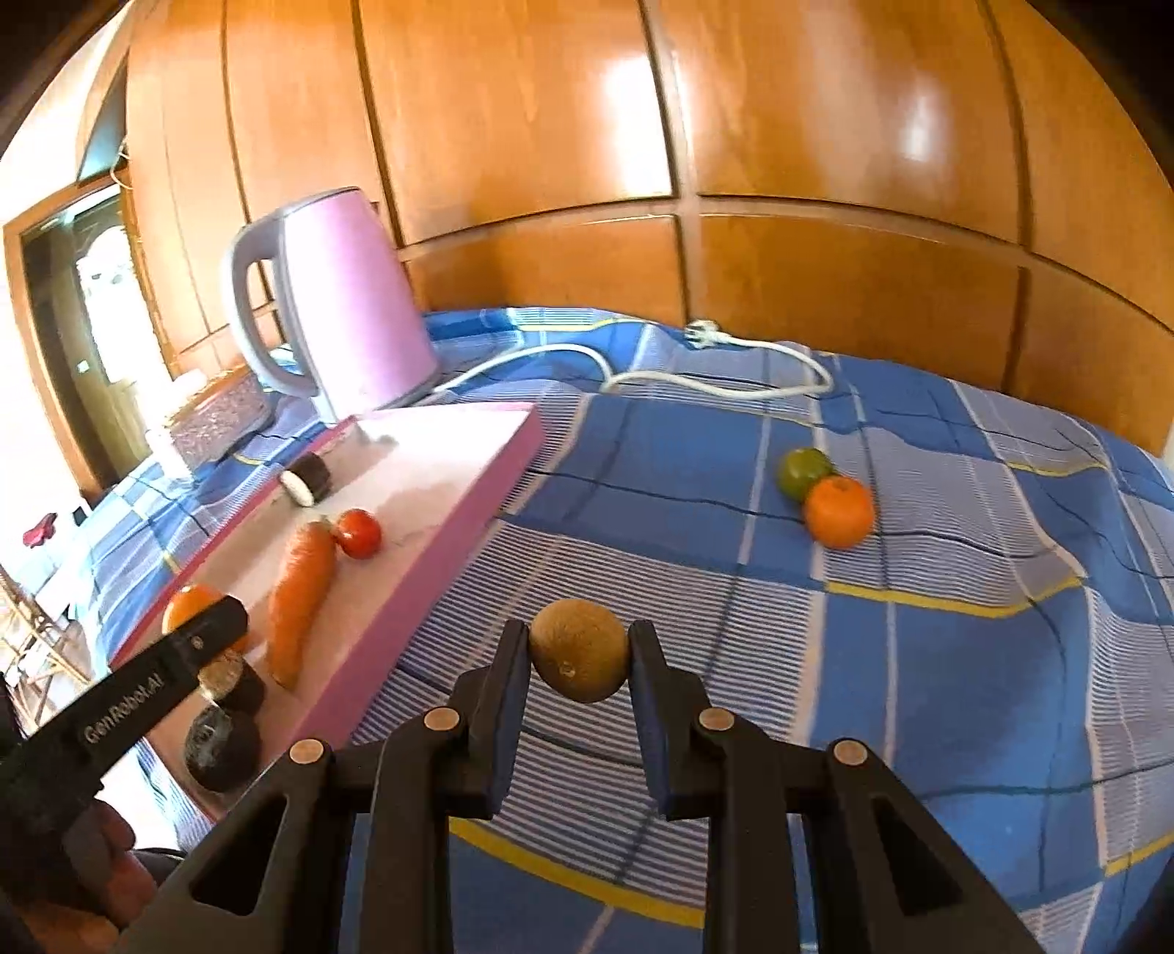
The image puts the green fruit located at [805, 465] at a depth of 0.230 meters.
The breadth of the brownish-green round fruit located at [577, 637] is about 0.025 meters.
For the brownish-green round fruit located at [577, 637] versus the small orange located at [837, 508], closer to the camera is the brownish-green round fruit.
